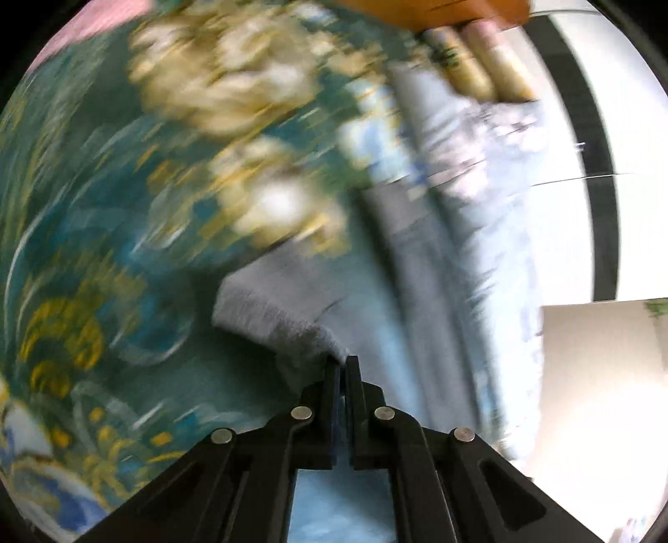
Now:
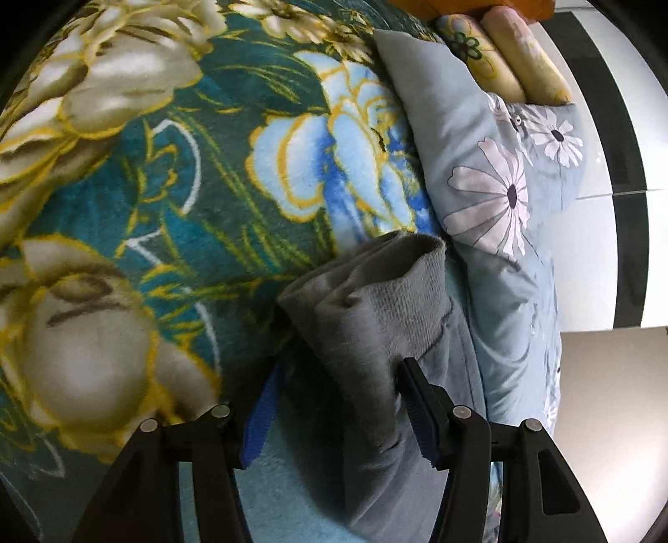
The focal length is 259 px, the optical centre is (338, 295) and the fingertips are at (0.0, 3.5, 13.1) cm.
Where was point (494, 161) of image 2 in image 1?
[456, 145]
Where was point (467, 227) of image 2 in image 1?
[437, 182]
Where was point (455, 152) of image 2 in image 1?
[431, 141]
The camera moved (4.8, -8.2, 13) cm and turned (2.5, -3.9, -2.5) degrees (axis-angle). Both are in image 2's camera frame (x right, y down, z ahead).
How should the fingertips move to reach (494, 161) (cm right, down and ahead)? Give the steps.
In image 1: (456, 145)
Lens distortion: too large to triangulate
Estimated depth ≈ 18.6 cm
Right of the camera ≈ 14.6 cm
Down from the camera ≈ -12.6 cm
Offset = (right, down, depth) − fingertips = (14.6, -12.6, 18.6) − (0.0, 3.5, 13.1) = (14.6, -16.1, 5.5) cm
Would the fingertips close on that exact spot? no
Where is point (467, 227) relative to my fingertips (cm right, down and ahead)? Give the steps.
In image 1: (437, 182)
Lens distortion: too large to triangulate
Estimated depth ≈ 20.8 cm
Right of the camera ≈ 11.7 cm
Down from the camera ≈ -6.2 cm
Offset = (right, down, depth) − fingertips = (11.7, -6.2, 20.8) − (0.0, 3.5, 13.1) = (11.7, -9.7, 7.7) cm
Would the fingertips close on that exact spot? no
